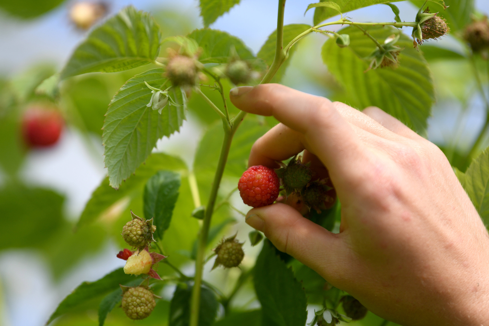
<question>So how long's the green leaf seen at (137,124)? Give it in centimetres. A rough figure will do. Just the number.</question>
<answer>6</answer>
<question>need width of the ripe raspberry seen at (258,186)
Give it in centimetres. A rough figure will do. Just the number.</question>
<answer>2</answer>
<question>I want to know how far the green leaf seen at (137,124) is from the camera. Give it in centimetres. A rough figure will do. Just the number.</question>
<answer>23</answer>
